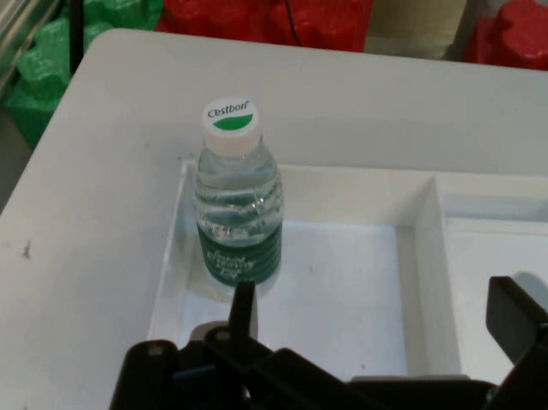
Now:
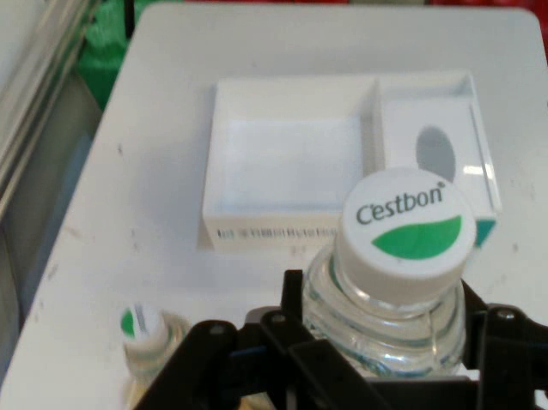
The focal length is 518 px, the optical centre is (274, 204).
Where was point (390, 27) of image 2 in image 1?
[435, 88]
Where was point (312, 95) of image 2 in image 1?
[329, 191]
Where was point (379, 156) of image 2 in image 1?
[435, 306]
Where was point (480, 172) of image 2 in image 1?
out of view
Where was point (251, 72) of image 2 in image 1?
hidden
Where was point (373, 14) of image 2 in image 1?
[411, 68]
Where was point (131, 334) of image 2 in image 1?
out of view
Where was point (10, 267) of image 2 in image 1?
out of view
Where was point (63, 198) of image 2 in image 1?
out of view
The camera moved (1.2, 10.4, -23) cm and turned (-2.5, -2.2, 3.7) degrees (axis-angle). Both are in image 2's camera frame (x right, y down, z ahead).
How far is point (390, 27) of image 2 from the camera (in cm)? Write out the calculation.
Match in image 1: (435, 88)
Lens distortion: small
With the camera's turn undone = (435, 88) rotated by (2.5, 2.2, -3.7) degrees = (450, 51)
Parallax in x = 450 - 390 = 60 px
Pixels from centre = 450 - 274 = 176 px
Depth = (focal length * move right - pixels from centre * move ahead) / parallax = (518 * 1.2 - 176 * (-23)) / 60 = (621.6 - (-4048)) / 60 = 4669.6 / 60 = 77.8 cm
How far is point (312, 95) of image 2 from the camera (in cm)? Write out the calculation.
Match in image 1: (329, 191)
Lens distortion: small
With the camera's turn undone = (329, 191) rotated by (2.5, 2.2, -3.7) degrees = (348, 164)
Parallax in y = 164 - 95 = 69 px
Pixels from centre = 164 - 204 = -40 px
Depth = (focal length * move down - pixels from centre * move ahead) / parallax = (518 * 10.4 - (-40) * (-23)) / 69 = (5387.2 - 920) / 69 = 4467.2 / 69 = 64.7 cm
